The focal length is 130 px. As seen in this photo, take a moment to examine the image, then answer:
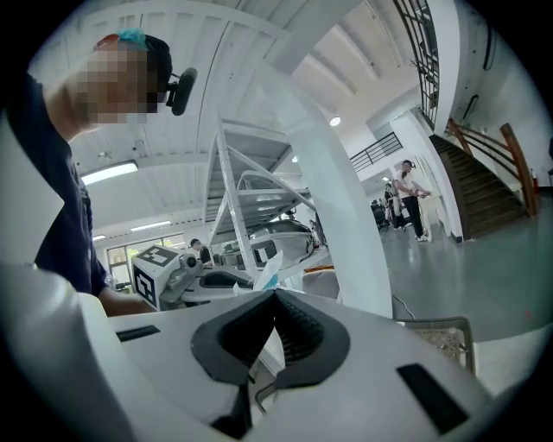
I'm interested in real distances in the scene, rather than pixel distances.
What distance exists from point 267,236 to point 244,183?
39.1 cm

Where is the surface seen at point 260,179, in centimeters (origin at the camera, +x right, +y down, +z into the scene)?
(-10.4, -26.5, 78.5)

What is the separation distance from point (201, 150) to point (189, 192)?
131.4 cm

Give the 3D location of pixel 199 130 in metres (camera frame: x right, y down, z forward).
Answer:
(-1.042, -1.215, 1.382)

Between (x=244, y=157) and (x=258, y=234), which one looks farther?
(x=258, y=234)

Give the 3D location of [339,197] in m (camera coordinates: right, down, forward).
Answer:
(0.302, -0.119, 0.598)

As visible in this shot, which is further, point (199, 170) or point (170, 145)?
point (199, 170)

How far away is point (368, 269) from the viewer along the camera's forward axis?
0.534 meters

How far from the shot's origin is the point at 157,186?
2008 millimetres

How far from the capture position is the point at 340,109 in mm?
3711

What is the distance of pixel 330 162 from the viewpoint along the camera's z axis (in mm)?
588

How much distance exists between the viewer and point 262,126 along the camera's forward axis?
29.04 inches

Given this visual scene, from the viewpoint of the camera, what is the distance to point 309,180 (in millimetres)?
714

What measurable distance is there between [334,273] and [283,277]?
570 millimetres

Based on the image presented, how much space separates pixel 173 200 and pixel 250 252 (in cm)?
335.0

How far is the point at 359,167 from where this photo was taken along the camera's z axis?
4.822 m

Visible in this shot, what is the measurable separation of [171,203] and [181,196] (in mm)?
414

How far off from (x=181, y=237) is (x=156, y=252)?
4.958 m

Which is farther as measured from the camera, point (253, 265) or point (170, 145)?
point (170, 145)

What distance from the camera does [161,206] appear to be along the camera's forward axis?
2.681 metres

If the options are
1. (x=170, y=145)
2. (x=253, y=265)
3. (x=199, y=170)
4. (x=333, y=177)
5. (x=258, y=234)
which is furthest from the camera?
(x=199, y=170)

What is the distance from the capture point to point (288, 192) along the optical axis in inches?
29.15

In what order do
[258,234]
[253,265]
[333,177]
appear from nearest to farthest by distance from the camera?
1. [253,265]
2. [333,177]
3. [258,234]
